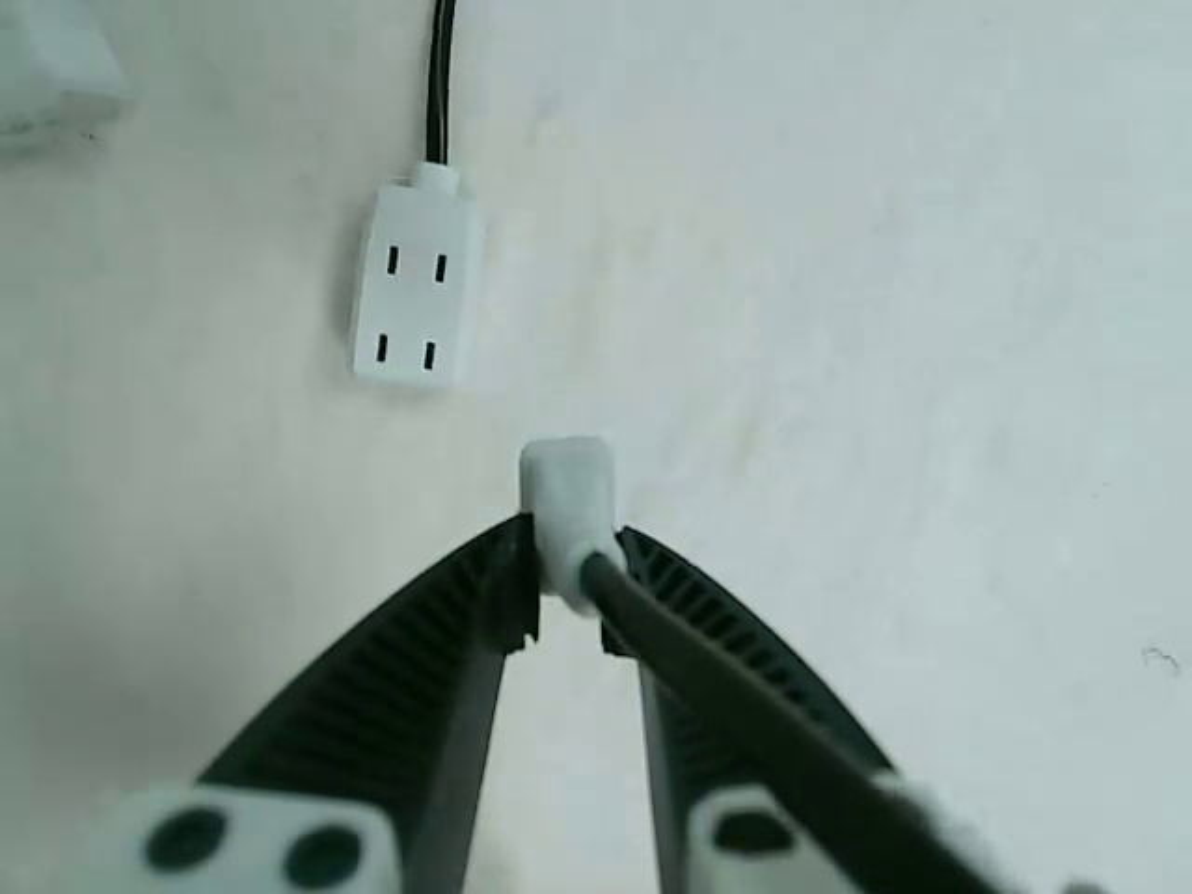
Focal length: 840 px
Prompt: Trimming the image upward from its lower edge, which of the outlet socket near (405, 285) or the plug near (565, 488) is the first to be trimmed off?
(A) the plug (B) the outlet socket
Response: (A)

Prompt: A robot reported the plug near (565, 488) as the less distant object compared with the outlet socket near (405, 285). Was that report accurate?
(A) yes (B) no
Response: (A)

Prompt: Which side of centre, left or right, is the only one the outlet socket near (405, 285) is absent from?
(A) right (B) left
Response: (A)

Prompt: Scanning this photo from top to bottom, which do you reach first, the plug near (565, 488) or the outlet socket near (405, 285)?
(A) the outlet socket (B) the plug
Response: (A)

